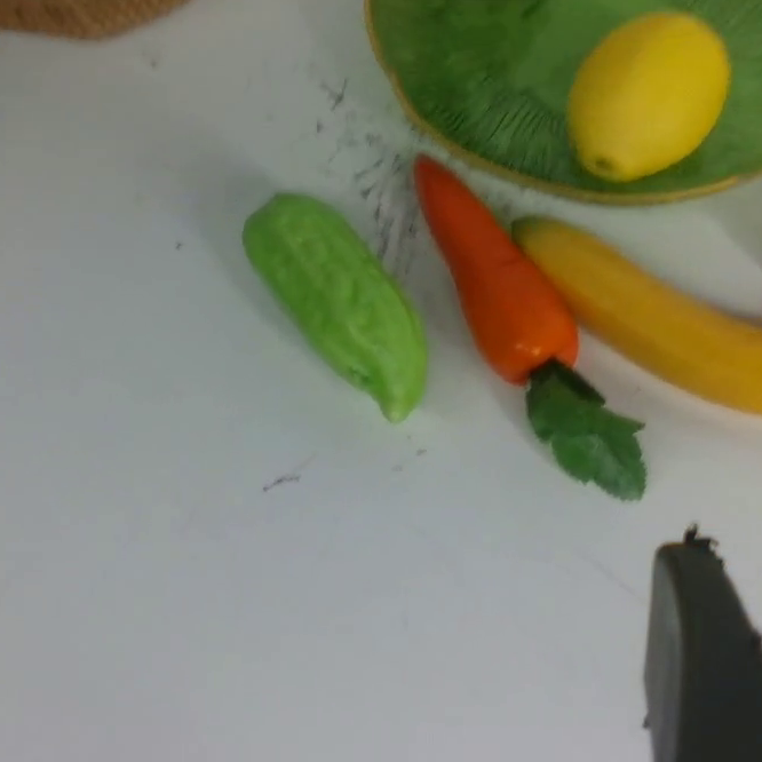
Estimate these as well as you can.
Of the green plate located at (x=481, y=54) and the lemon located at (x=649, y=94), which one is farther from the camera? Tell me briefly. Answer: the green plate
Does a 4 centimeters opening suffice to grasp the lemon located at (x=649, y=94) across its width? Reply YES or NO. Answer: NO
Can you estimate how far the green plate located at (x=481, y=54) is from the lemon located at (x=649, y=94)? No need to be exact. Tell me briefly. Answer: Close to 13 centimeters.
